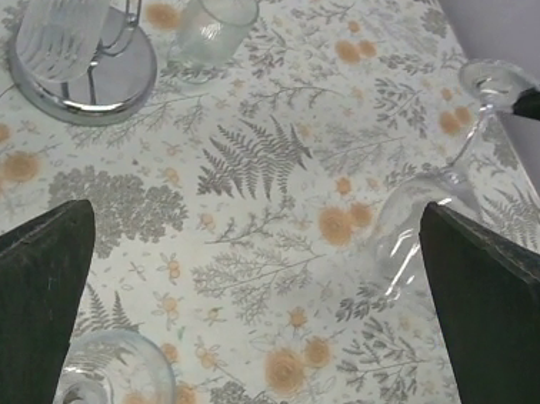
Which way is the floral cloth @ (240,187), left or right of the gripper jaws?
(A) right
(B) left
B
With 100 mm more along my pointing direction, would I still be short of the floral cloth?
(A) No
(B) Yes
B
